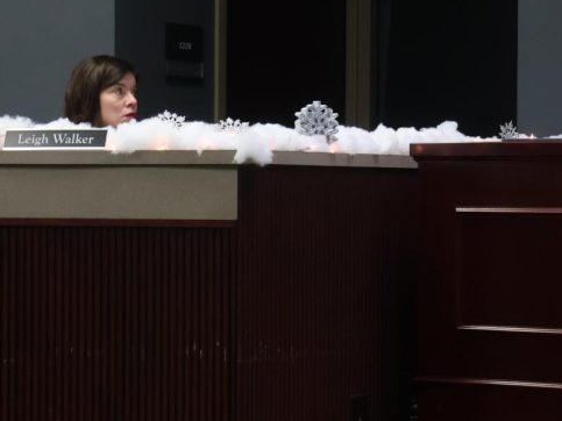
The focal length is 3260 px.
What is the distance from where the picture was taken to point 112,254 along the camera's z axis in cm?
652

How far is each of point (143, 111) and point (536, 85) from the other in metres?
1.80

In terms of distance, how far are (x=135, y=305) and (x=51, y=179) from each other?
31 cm

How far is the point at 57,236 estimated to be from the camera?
21.5 ft

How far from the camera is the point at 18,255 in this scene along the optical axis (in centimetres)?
657

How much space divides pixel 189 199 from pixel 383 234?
969 mm

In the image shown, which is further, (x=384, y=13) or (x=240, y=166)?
(x=384, y=13)

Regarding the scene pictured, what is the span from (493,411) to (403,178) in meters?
0.68

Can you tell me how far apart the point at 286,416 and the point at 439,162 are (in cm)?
82

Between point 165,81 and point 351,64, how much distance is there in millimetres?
2544

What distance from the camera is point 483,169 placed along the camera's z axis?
7065 millimetres

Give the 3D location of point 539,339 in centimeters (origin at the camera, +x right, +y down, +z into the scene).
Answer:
(55, 27, 695)

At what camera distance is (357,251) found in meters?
7.13

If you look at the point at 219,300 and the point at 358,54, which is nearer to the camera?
the point at 219,300

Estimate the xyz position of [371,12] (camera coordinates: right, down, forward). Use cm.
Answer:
(46, -100, 1643)

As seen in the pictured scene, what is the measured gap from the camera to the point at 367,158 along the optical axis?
7.21 m

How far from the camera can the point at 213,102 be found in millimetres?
14693

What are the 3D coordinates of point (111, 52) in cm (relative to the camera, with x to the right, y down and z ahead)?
(-70, -65, 1349)

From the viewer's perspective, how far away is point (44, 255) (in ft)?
21.5

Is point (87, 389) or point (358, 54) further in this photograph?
point (358, 54)

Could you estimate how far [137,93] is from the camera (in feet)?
44.8
